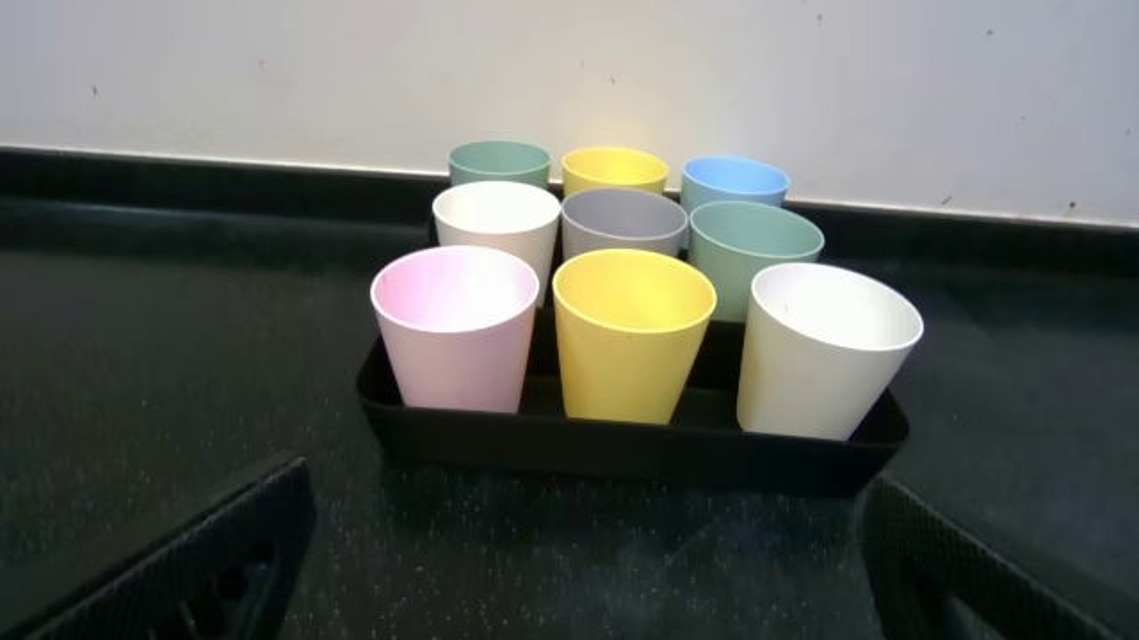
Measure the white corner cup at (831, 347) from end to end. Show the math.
Physical size ≈ 8.9 cm
Opposite edges: (820, 438), (841, 269)
Size in pixels = sqrt((841 - 820)^2 + (438 - 269)^2) = 170 px
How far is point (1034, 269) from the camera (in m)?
0.512
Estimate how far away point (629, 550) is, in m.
0.260
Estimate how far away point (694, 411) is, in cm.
33.5
